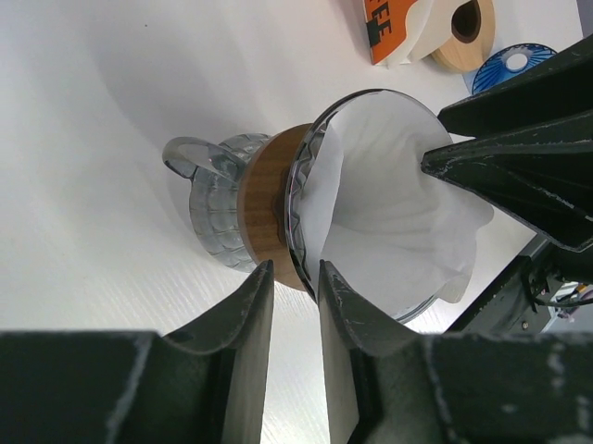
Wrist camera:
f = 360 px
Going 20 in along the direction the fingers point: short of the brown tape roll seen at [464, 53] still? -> no
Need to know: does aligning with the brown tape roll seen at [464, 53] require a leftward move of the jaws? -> no
